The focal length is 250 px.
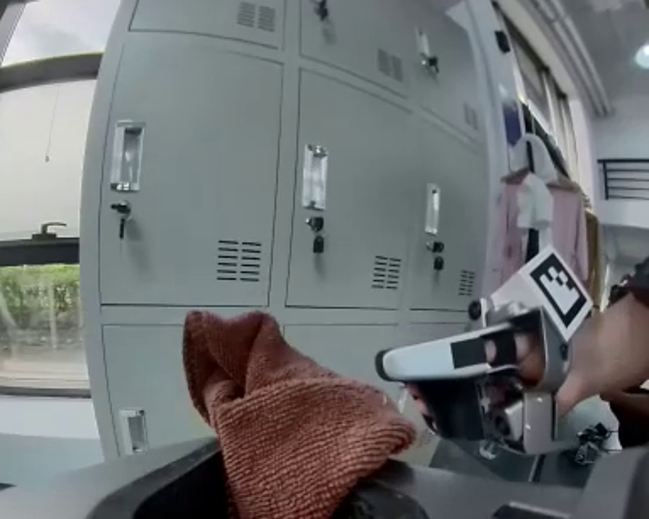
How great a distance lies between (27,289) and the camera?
0.576 m

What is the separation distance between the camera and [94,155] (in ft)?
0.826

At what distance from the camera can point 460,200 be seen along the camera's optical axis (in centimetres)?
63.7

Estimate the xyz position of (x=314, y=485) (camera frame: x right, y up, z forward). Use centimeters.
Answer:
(0.1, -6.0, 5.3)

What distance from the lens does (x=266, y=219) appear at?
0.380 metres

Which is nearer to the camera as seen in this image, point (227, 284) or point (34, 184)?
point (227, 284)

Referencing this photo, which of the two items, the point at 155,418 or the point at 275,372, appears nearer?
the point at 275,372

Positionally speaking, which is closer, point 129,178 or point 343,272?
point 129,178

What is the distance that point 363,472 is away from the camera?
0.184 ft

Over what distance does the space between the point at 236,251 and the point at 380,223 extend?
10.77 inches

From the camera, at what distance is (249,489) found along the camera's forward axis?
0.174 ft

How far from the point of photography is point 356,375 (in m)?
0.477

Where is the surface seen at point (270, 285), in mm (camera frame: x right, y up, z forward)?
(-81, -39, 382)

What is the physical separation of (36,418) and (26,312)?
1.462ft

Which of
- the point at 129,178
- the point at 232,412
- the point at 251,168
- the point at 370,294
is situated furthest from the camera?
the point at 370,294

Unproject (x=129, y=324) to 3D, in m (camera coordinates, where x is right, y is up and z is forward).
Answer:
(-0.260, -0.081, 0.271)

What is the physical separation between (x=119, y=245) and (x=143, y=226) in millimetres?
41

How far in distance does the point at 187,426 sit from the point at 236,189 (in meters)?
0.380

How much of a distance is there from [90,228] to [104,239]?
1.00 inches

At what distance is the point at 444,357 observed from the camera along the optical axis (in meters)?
0.162

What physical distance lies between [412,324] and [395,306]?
2.91 inches

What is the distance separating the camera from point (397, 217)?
52.1cm

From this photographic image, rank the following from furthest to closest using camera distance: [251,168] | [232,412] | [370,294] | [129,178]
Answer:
[370,294] > [251,168] > [129,178] > [232,412]
